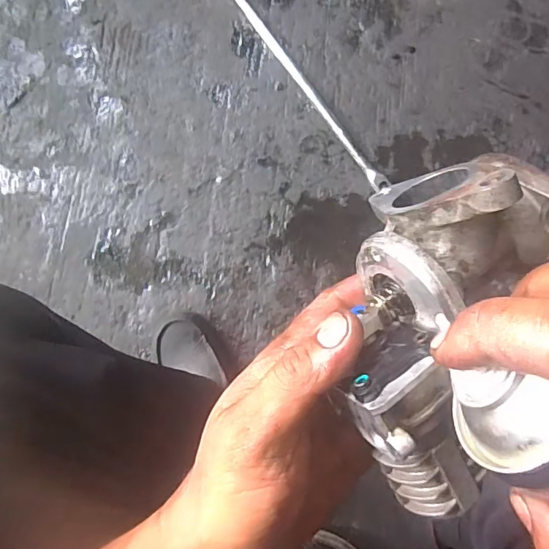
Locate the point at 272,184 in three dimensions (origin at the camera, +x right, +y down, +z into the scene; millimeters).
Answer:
(-3, -137, 714)

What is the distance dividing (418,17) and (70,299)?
688 millimetres

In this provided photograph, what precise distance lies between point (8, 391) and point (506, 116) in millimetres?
726

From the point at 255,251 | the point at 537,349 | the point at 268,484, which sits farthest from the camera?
the point at 255,251

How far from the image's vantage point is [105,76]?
0.740 m

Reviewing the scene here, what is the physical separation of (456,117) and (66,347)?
2.102ft

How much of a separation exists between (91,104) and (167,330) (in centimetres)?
38.0

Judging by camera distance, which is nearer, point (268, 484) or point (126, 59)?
point (268, 484)

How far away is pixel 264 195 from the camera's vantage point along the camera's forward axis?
28.10 inches

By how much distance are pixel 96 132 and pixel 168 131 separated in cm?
11.4

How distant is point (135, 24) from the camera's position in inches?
29.44

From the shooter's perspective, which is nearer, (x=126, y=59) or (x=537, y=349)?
(x=537, y=349)

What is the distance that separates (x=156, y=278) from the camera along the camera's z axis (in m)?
0.711

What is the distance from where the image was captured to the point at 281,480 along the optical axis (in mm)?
192

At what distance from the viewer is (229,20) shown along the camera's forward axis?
73.6 centimetres

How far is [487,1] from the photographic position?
0.717 m

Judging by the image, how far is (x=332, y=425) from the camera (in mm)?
245

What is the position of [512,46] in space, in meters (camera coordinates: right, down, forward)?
(0.367, -0.353, 0.710)

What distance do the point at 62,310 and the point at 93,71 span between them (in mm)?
375

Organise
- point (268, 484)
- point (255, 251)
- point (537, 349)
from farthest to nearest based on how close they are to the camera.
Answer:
1. point (255, 251)
2. point (268, 484)
3. point (537, 349)

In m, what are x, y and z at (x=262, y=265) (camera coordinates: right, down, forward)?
(-0.017, -0.014, 0.703)

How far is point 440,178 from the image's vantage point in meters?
0.241
